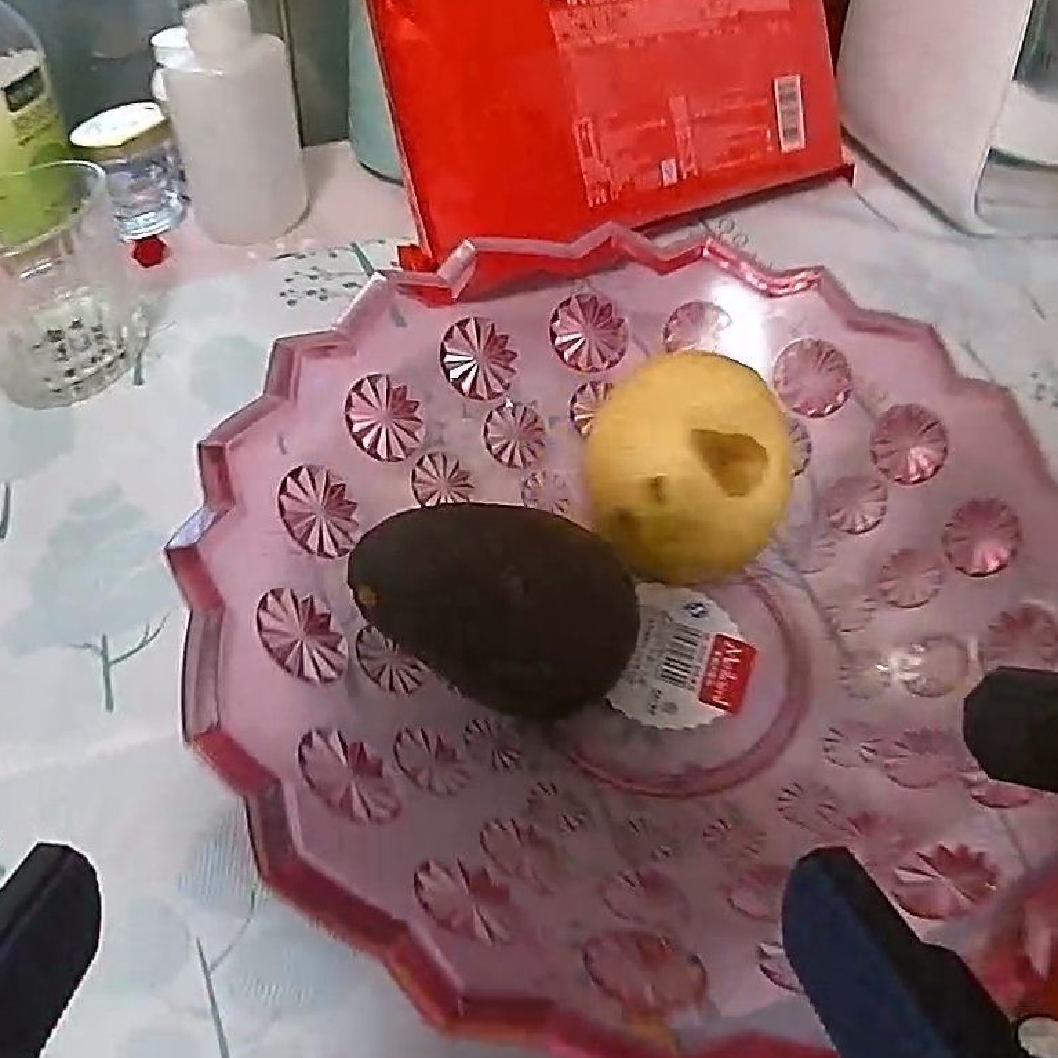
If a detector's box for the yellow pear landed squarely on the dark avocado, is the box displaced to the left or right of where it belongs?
Left.
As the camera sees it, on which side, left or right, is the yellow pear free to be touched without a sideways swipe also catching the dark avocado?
Right.
